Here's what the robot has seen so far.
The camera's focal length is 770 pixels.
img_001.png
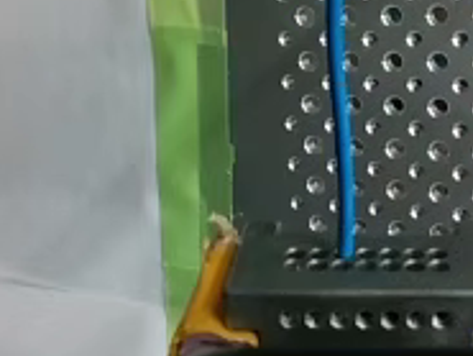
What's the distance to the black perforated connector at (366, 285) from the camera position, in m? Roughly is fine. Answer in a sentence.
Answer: The black perforated connector at (366, 285) appears at a camera distance of 0.11 metres.
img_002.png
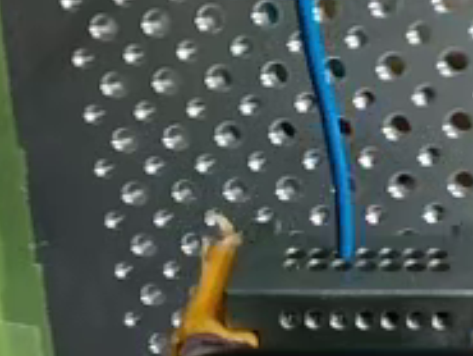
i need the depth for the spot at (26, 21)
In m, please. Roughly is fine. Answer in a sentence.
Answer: The spot at (26, 21) sits 0.29 metres from the camera.
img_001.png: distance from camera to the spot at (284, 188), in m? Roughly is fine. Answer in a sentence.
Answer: The depth of the spot at (284, 188) is 0.37 metres.
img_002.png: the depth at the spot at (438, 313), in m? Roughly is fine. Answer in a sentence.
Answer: Relative to the camera, the spot at (438, 313) sits at a depth of 0.11 metres.
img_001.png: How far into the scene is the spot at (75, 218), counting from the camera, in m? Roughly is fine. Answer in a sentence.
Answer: From where the picture was taken, the spot at (75, 218) is about 0.45 metres away.
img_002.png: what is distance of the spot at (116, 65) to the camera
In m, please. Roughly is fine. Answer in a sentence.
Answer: Measured from the camera, the spot at (116, 65) is 0.28 metres away.
